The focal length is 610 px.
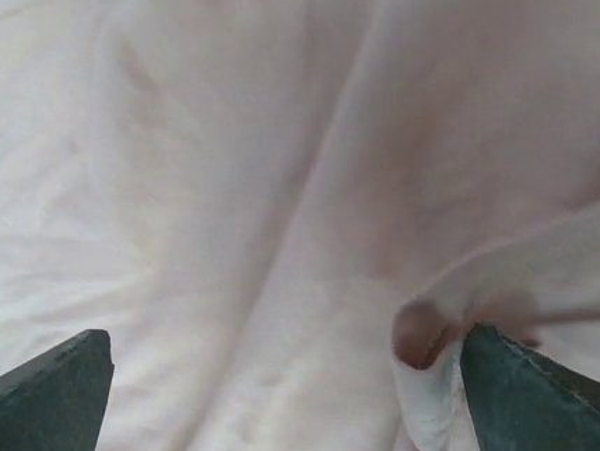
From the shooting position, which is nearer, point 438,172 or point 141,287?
point 438,172

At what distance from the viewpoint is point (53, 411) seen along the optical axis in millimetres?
108

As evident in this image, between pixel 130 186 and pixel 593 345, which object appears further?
pixel 130 186

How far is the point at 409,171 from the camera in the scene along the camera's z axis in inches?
6.43

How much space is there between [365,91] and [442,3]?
2.8 cm

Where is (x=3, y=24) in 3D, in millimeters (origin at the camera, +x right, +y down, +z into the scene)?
(-100, -67, 202)

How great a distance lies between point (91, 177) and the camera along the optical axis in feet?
0.678

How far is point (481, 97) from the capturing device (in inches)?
5.95

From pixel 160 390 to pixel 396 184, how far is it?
0.125m

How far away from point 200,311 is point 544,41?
0.133m

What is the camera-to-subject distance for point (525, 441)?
0.107m

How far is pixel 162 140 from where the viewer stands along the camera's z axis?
191 millimetres

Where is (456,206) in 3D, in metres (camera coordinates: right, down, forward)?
(0.042, -0.005, 0.161)

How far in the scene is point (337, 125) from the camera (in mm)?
167

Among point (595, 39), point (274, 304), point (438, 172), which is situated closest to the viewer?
point (595, 39)

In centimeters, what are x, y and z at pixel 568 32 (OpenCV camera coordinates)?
(6.2, -4.4, 14.0)

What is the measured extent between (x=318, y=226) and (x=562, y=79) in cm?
7.5

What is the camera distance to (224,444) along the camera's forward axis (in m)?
0.212

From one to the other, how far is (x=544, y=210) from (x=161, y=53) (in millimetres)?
118

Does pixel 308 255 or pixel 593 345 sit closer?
pixel 593 345

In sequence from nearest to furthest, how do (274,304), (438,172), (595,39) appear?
(595,39) → (438,172) → (274,304)

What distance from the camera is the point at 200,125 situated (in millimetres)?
184

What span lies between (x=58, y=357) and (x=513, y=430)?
0.295 ft
